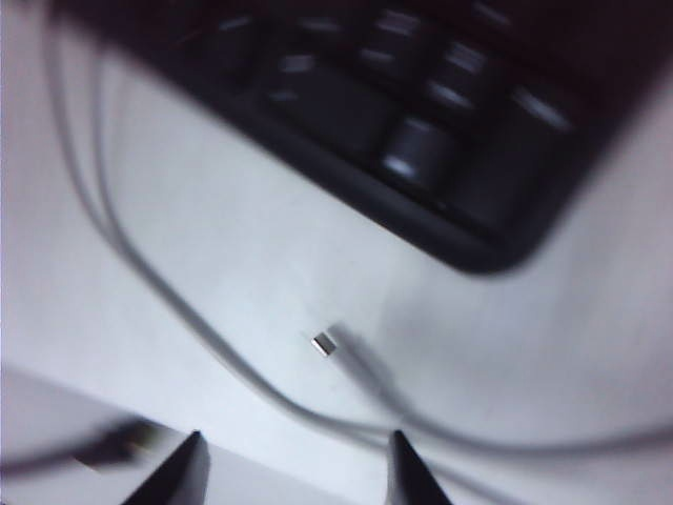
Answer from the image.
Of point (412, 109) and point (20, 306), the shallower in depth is point (412, 109).
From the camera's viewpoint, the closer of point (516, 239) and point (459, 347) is point (516, 239).
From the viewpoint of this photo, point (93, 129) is 17.9 cm away.
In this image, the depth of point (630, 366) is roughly 12.4 cm.
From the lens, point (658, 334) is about 12.2 cm away.
